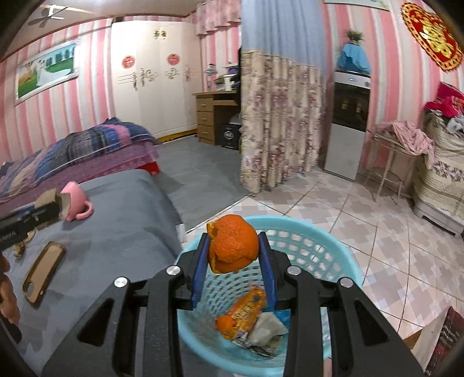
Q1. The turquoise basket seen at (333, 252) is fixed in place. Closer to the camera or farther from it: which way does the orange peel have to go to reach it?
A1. farther

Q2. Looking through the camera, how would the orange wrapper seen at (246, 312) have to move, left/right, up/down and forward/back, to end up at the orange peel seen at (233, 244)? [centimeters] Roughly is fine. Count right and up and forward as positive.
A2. -3, 23, -22

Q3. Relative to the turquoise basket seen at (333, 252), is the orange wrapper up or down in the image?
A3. down

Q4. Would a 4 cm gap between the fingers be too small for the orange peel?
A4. no

